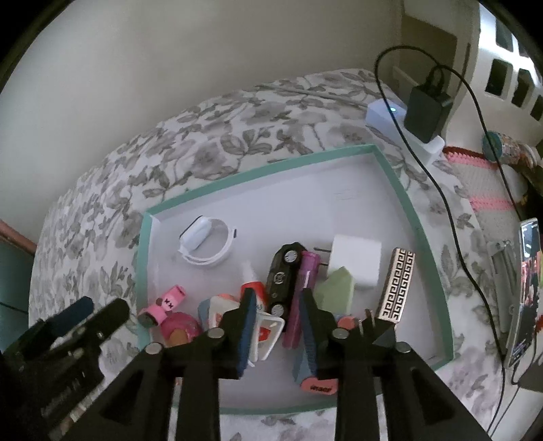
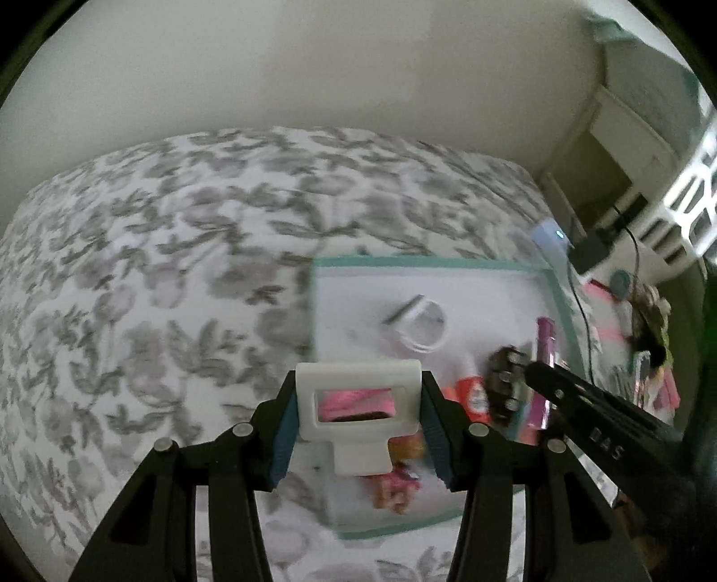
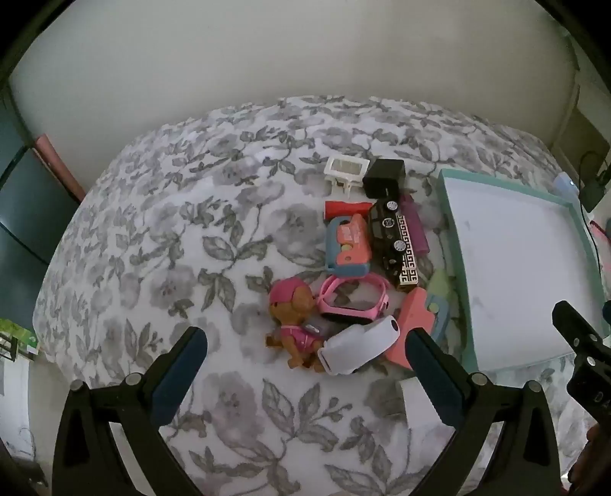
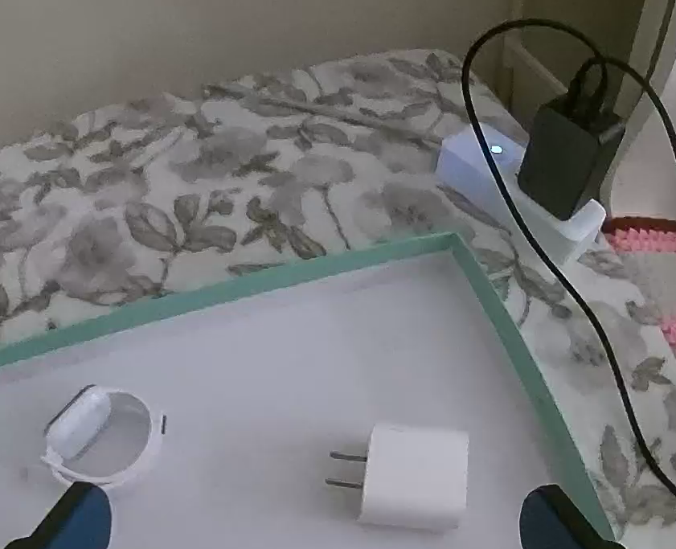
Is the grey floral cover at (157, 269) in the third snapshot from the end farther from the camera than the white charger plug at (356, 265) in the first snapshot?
Yes
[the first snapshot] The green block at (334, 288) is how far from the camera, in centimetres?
14.6 cm
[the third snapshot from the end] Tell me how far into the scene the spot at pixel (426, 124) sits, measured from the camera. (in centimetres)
41.2 cm
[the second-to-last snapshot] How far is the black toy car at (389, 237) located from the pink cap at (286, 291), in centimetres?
9.7 cm
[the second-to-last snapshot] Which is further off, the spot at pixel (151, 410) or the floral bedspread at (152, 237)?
The floral bedspread at (152, 237)
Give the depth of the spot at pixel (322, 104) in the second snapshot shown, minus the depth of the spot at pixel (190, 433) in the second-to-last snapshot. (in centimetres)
20.7 cm
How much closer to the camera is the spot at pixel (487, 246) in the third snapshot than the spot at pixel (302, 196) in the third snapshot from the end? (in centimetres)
8.5 cm
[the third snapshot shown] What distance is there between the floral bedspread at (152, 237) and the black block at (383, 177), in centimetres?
32.6 cm
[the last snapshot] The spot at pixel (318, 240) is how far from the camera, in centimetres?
30.4 cm
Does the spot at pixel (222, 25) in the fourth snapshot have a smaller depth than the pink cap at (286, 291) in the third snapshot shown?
No
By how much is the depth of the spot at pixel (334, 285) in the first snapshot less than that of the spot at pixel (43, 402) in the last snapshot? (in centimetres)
8.4 cm
